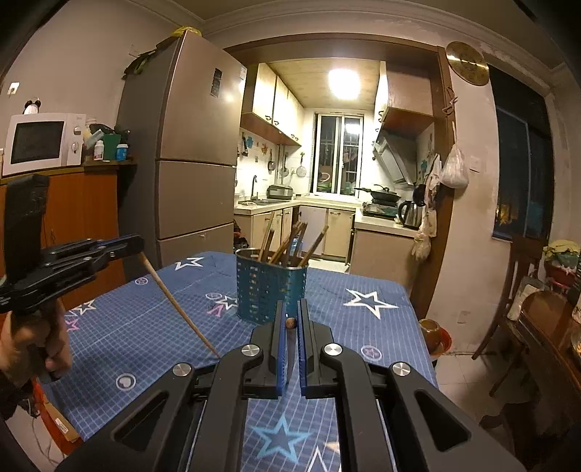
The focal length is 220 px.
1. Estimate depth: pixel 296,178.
About 3.435 m
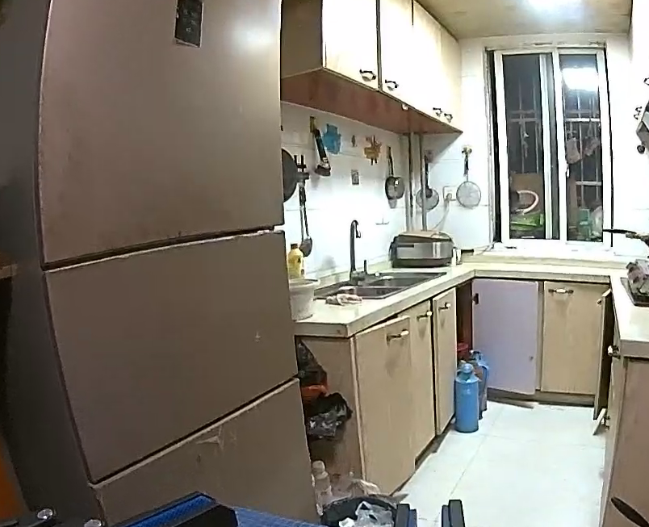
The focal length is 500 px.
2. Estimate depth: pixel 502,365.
About 2.701 m
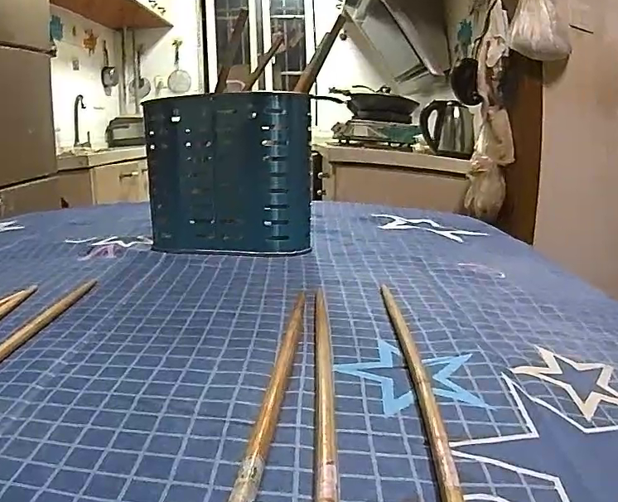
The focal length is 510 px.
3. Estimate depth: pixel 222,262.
About 0.414 m
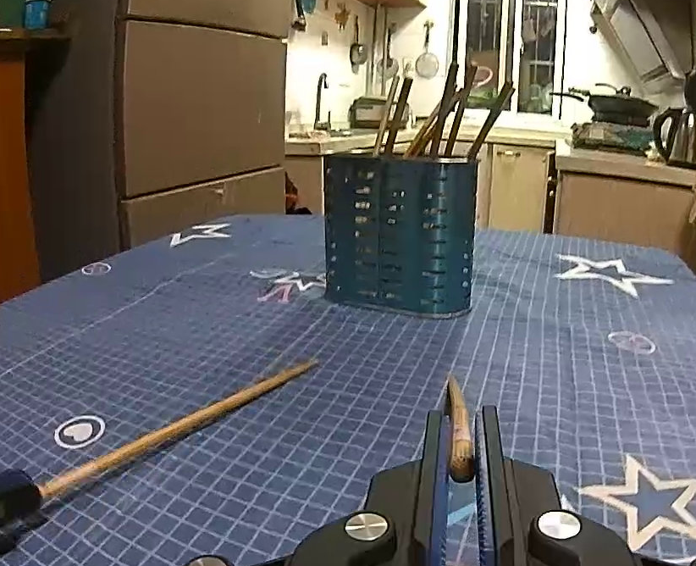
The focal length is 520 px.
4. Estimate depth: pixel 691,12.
About 1.625 m
